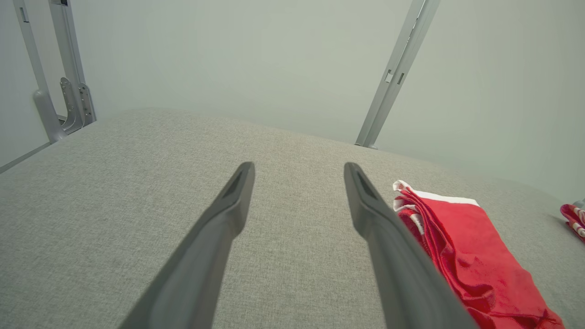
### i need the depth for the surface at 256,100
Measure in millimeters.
Around 674 millimeters.

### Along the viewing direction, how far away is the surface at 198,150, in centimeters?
31.8 centimeters.

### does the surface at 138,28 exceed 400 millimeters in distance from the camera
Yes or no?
yes

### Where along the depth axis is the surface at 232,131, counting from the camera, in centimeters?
Roughly 38.5 centimeters.

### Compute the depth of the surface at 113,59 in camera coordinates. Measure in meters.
It's 0.619 meters away.

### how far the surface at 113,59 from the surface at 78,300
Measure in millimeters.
Around 711 millimeters, point to point.

